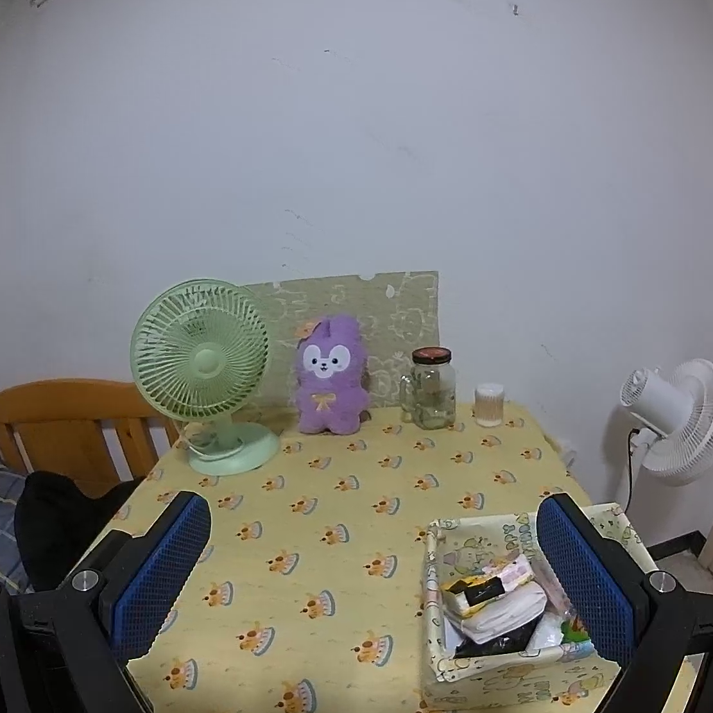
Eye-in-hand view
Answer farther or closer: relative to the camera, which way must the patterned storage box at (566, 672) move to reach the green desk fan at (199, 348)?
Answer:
Farther
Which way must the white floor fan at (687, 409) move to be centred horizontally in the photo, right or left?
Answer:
Left
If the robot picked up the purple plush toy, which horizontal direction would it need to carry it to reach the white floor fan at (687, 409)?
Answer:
Right
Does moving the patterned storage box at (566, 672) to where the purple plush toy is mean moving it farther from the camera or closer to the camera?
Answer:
Farther
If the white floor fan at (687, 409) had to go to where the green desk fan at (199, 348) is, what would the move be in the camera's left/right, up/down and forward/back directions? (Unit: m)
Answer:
Left 0.906 m, up 0.102 m and back 0.123 m
